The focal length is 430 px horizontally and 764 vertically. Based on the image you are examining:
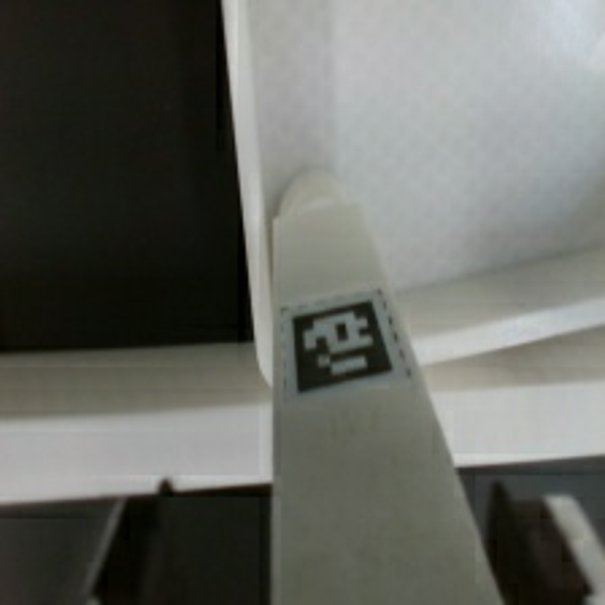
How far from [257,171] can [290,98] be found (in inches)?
0.94

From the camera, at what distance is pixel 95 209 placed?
168mm

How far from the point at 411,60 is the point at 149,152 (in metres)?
0.102

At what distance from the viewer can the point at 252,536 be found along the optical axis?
209 millimetres

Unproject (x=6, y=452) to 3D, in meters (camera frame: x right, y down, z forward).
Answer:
(-0.111, 0.032, 0.157)

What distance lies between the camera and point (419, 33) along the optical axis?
0.160 meters

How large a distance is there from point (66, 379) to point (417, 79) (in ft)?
0.502

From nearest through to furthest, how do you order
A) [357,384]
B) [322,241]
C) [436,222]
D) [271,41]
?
[357,384]
[322,241]
[271,41]
[436,222]

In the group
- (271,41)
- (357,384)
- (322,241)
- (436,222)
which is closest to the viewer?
(357,384)

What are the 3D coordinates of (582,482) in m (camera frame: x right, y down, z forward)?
(0.142, 0.053, 0.220)

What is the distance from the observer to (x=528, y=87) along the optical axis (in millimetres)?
167

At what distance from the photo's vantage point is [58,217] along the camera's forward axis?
6.60 inches

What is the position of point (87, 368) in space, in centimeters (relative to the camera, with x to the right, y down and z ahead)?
(-9.0, 1.6, 17.5)

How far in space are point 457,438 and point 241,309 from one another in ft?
0.306

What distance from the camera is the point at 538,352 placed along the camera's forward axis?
0.173m

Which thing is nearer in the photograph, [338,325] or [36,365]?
[338,325]

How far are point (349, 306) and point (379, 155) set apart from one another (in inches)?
2.73

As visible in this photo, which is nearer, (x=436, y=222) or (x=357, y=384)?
(x=357, y=384)

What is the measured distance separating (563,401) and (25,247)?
21.5 centimetres

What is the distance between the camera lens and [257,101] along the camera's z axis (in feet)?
0.528

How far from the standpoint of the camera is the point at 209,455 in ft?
0.538

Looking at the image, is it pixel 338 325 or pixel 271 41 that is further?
pixel 271 41

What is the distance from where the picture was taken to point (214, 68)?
0.159m
